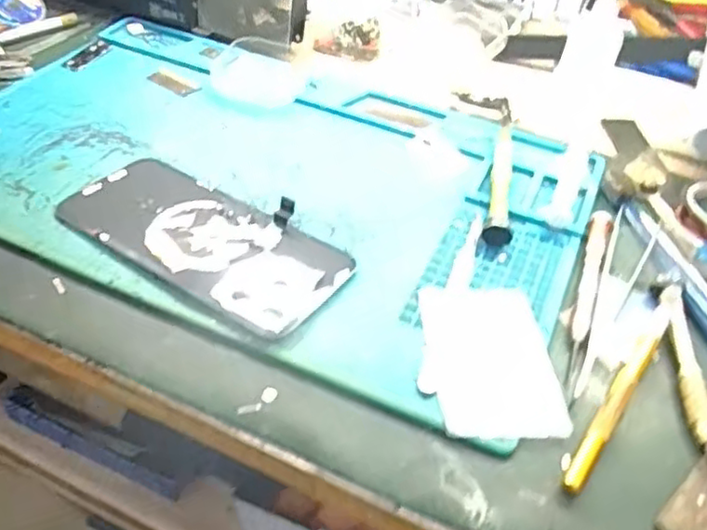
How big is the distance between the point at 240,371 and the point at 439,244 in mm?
136

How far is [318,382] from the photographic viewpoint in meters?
0.31

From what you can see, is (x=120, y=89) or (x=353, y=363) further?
(x=120, y=89)

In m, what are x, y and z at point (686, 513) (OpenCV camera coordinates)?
(0.129, 0.097, 0.278)

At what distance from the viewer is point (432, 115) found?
0.47 meters

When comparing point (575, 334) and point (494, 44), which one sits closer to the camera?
point (575, 334)

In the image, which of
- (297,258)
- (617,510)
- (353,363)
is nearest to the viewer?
(617,510)

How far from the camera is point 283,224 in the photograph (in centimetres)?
37.2

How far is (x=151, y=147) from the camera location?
424mm

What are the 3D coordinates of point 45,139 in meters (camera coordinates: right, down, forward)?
(-0.189, -0.077, 0.415)

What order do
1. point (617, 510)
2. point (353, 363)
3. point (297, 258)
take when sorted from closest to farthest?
point (617, 510) < point (353, 363) < point (297, 258)

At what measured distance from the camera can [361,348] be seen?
321 millimetres

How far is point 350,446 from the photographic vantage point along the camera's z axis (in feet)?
0.93

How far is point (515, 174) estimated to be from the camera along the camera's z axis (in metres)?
0.43

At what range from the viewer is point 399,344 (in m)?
0.33

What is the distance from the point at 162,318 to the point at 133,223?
6.8cm

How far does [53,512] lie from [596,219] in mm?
908

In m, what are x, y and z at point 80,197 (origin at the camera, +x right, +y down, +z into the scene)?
(-0.153, -0.038, 0.380)

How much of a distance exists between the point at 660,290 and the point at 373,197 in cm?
15.9

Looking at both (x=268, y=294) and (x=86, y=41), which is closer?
(x=268, y=294)

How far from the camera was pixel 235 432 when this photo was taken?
288mm

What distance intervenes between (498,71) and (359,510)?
14.31 inches

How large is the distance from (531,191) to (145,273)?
23.0 cm
